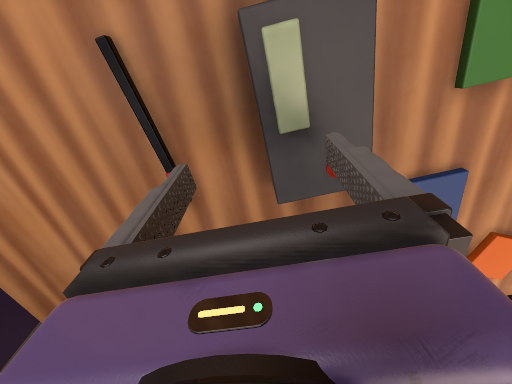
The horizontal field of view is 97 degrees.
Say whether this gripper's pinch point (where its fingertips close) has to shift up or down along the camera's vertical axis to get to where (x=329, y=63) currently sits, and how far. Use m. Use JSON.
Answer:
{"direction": "up", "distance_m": 0.078}

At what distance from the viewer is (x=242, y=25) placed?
0.17 metres

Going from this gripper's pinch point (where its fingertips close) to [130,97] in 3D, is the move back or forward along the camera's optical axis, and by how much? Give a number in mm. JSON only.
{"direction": "forward", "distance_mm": 35}

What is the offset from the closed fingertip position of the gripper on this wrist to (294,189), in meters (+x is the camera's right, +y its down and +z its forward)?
(0.039, 0.021, 0.049)

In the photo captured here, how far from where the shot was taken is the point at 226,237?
7.4 cm

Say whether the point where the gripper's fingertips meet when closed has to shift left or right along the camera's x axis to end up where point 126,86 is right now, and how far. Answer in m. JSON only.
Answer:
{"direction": "left", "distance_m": 0.124}

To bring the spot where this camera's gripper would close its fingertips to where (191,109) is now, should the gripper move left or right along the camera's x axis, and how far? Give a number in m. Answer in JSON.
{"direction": "left", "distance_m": 0.069}

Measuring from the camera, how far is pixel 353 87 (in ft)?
0.62

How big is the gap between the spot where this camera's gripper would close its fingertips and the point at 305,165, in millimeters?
60

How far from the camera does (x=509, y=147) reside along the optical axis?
0.28 meters

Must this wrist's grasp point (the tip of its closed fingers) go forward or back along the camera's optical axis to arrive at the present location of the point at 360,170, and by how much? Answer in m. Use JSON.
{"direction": "back", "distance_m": 0.070}

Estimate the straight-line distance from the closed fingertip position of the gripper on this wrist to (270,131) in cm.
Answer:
3.8

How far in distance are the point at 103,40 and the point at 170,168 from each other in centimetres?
12.6

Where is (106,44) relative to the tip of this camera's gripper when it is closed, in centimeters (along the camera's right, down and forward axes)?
(-13.2, -10.6, 1.4)

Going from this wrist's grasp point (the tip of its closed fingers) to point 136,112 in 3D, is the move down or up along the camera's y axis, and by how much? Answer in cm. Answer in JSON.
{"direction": "up", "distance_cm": 5.6}

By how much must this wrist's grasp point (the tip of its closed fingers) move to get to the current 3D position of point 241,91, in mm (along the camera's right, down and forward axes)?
(-15, -80, 48)

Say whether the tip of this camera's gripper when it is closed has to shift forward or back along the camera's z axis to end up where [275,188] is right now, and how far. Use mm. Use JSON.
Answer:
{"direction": "forward", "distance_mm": 47}

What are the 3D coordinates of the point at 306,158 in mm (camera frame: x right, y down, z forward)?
(49, -32, 217)
